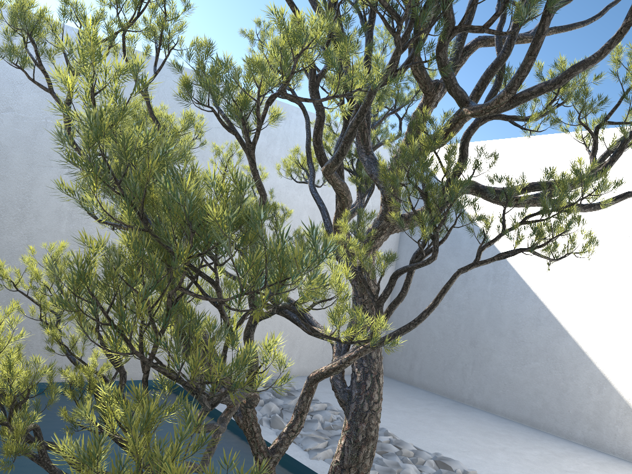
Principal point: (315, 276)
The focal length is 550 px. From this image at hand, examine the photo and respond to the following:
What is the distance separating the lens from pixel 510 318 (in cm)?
534

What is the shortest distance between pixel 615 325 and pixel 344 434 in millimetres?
3315

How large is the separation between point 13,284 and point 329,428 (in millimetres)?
2731

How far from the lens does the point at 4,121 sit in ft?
13.0

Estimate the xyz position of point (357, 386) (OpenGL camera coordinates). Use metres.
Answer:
(0.18, -0.47, -2.32)

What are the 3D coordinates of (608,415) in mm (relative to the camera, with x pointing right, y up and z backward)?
(2439, -1161, -4556)

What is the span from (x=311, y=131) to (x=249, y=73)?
4.60 m

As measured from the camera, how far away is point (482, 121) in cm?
195

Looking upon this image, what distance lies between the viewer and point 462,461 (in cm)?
382

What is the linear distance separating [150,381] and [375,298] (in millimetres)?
3544

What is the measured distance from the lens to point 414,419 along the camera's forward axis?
187 inches

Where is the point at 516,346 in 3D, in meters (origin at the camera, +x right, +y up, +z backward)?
(1.93, -0.67, -5.26)

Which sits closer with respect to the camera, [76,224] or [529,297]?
[76,224]

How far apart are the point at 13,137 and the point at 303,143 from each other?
2.64 m

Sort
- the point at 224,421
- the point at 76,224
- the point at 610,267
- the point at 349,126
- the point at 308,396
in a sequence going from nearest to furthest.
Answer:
the point at 224,421, the point at 349,126, the point at 308,396, the point at 76,224, the point at 610,267

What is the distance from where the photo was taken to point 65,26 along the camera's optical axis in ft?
13.5

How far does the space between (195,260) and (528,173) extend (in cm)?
513

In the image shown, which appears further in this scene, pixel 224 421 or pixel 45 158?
pixel 45 158

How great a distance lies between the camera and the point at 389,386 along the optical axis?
5975mm

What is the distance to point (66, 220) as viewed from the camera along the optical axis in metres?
4.28

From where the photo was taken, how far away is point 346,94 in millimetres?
1165

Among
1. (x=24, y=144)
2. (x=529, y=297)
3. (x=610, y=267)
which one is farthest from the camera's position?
(x=529, y=297)

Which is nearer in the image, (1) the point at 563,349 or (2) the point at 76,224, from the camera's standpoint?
(2) the point at 76,224
